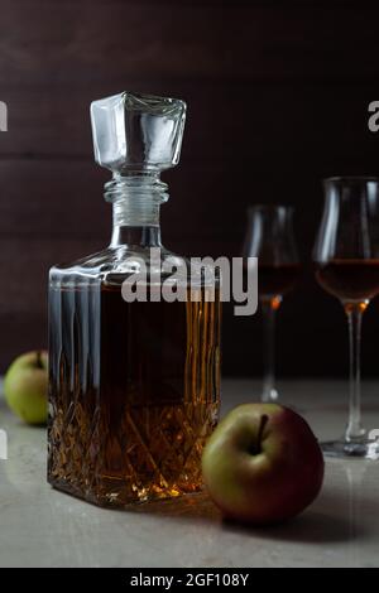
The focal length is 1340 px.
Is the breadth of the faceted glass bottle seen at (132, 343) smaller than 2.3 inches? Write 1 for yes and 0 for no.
0

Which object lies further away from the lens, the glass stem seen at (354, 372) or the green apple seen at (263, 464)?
The glass stem

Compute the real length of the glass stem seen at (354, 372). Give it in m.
0.095 metres

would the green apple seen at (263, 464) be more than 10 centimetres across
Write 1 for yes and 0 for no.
0

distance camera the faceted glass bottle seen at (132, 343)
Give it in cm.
74.4 centimetres

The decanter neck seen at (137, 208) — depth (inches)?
30.3 inches

